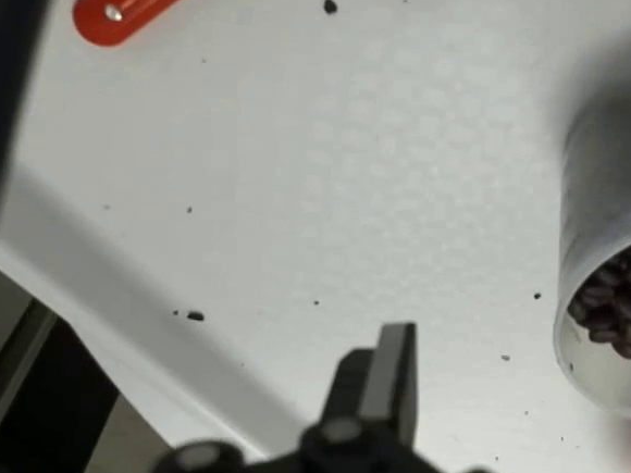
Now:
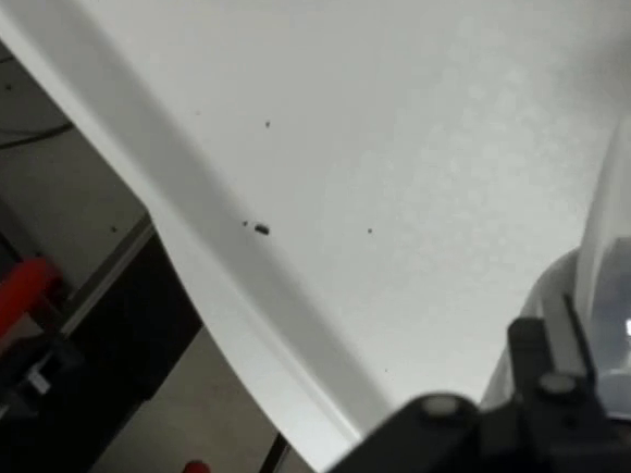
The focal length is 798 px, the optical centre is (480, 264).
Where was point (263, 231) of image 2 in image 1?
[198, 317]
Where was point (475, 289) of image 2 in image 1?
[437, 345]
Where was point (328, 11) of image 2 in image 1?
[245, 87]
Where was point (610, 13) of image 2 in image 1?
[557, 61]
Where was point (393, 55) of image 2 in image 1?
[324, 126]
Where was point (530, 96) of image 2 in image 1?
[478, 151]
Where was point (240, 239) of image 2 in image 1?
[173, 331]
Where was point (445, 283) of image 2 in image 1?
hidden
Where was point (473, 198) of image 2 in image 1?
[426, 258]
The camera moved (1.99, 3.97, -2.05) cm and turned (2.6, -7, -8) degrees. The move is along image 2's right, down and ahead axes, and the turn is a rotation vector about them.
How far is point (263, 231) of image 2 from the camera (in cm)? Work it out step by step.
In image 1: (198, 317)
Lens distortion: small
Corrected for the turn = (198, 317) rotated by (-2.6, 7, 8) degrees = (296, 319)
Shift in y = 319 - 231 = 88 px
Pixels from centre = 319 - 264 = 55 px
Depth = (focal length * move down - pixels from centre * move ahead) / shift = (798 * 3.97 - 55 * (-2.05)) / 88 = (3168.06 - (-112.75)) / 88 = 3280.81 / 88 = 37.3 cm
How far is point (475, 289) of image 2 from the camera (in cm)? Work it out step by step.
In image 1: (437, 345)
Lens distortion: small
Corrected for the turn = (437, 345) rotated by (-2.6, 7, 8) degrees = (521, 382)
Shift in y = 382 - 289 = 93 px
Pixels from centre = 382 - 264 = 118 px
Depth = (focal length * move down - pixels from centre * move ahead) / shift = (798 * 3.97 - 118 * (-2.05)) / 93 = (3168.06 - (-241.9)) / 93 = 3409.96 / 93 = 36.7 cm
